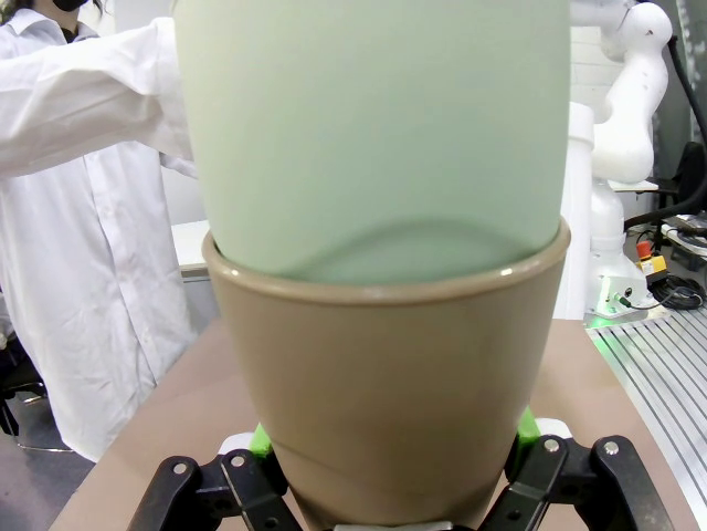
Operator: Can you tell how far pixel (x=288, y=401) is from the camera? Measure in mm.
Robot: 72 mm
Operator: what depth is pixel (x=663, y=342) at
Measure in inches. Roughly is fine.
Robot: 25 in
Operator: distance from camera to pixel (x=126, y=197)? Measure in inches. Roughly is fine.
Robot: 21 in
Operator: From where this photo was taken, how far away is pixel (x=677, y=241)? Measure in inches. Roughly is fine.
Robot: 33 in
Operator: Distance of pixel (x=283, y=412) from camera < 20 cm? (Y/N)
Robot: Y
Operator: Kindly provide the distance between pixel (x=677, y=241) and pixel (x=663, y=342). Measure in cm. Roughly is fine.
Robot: 41 cm
